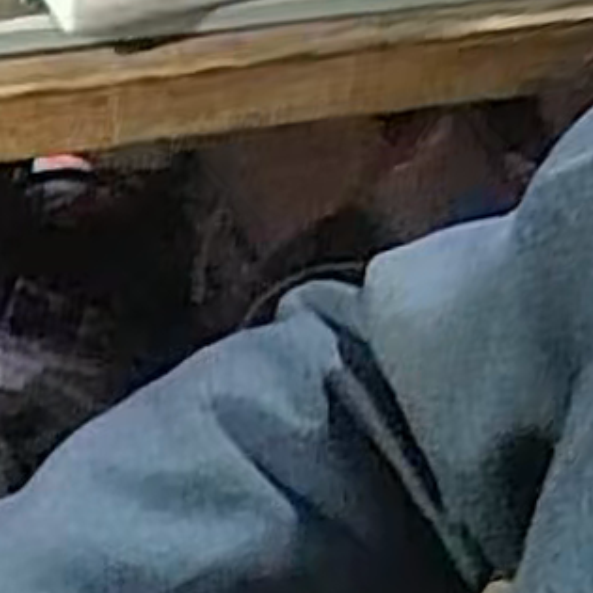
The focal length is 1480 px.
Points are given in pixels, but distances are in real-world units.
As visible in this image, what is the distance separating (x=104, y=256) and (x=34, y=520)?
1.553 feet

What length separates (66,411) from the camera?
0.836 metres

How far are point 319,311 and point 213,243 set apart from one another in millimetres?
409

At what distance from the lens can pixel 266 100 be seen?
54.1cm

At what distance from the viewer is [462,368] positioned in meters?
0.398

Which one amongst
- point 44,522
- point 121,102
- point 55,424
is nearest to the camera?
point 44,522

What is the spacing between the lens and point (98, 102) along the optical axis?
531mm

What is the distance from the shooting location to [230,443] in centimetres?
41.6

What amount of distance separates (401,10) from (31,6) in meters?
0.136

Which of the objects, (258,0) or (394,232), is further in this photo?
(394,232)

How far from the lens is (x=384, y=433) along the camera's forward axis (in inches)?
16.90

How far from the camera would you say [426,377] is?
409 mm

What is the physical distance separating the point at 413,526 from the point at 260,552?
0.054 metres

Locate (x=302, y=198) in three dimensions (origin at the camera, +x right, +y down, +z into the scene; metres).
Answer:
(0.003, -0.056, 0.855)

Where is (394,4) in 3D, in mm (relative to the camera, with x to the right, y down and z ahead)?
(36, -108, 548)

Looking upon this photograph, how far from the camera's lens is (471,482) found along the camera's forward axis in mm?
400

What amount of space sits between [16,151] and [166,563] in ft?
0.655

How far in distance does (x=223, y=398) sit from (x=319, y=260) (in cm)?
45.5

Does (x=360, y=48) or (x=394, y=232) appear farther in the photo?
(x=394, y=232)

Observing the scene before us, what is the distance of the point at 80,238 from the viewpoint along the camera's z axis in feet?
2.826

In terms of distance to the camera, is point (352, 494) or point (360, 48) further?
point (360, 48)

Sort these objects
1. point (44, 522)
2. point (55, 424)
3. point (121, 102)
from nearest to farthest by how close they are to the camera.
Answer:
point (44, 522) < point (121, 102) < point (55, 424)

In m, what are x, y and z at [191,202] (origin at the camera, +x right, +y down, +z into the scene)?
(-0.061, -0.054, 0.854)
